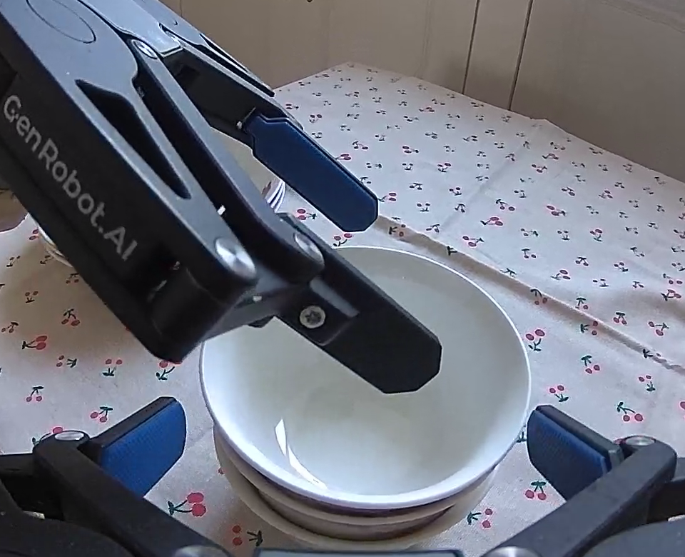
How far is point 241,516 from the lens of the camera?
0.710 ft

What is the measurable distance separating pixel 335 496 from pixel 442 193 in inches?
13.39

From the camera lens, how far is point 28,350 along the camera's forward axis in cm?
28.1

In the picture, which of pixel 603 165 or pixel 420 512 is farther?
pixel 603 165

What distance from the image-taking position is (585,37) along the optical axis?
26.43 inches

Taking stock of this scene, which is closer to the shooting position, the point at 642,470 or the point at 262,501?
the point at 642,470

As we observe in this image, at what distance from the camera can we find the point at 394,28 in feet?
2.811

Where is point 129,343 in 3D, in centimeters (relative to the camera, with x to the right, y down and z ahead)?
(-12.5, 3.7, 29.2)

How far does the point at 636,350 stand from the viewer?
0.982ft

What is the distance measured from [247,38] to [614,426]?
1073mm

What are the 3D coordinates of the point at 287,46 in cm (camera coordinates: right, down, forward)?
(-11.6, -47.5, 101.7)

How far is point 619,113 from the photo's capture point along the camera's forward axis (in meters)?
0.699

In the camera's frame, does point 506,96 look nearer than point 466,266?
No

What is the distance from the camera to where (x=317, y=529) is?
6.13 inches

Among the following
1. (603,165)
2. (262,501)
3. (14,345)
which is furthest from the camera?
(603,165)

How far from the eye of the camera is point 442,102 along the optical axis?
58.4 cm

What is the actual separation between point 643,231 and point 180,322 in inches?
17.49

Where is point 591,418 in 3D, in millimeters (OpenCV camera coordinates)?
(137, 77, 263)

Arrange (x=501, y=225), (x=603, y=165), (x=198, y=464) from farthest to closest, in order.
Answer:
(x=603, y=165)
(x=501, y=225)
(x=198, y=464)

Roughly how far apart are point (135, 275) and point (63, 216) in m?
0.014

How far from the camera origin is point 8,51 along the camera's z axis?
0.063 metres

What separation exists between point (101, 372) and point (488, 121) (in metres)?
0.461
